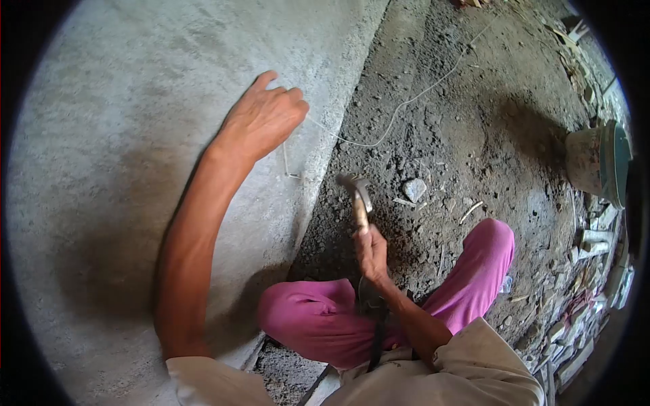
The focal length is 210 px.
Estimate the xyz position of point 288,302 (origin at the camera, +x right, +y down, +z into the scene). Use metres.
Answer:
(-0.065, 0.170, 0.340)

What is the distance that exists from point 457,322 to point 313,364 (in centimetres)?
66.7

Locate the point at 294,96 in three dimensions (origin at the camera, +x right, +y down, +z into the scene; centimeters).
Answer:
(-3.7, -13.8, 23.1)

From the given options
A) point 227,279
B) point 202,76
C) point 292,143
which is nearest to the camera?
point 202,76

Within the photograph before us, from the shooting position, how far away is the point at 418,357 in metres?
0.326

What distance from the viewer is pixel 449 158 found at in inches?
24.08

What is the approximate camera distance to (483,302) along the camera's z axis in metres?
0.325

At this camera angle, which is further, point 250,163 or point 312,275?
point 312,275

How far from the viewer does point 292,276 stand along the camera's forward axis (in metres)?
0.759

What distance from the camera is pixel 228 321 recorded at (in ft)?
1.227

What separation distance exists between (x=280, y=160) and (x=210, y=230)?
218 millimetres

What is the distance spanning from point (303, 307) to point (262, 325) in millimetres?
90

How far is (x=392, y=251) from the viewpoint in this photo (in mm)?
669

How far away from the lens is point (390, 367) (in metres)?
0.294

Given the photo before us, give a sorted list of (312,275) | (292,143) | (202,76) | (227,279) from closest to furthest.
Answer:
(202,76) < (227,279) < (292,143) < (312,275)

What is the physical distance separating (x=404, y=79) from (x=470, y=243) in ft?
1.916

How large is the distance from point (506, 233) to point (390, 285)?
0.932 feet

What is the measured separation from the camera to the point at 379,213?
674mm

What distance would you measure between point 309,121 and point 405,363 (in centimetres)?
54.7

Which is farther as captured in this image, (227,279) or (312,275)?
(312,275)

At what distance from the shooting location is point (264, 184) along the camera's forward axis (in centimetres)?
35.6

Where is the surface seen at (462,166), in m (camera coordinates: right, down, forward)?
(0.476, -0.141, 0.600)

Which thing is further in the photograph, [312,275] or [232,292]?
[312,275]
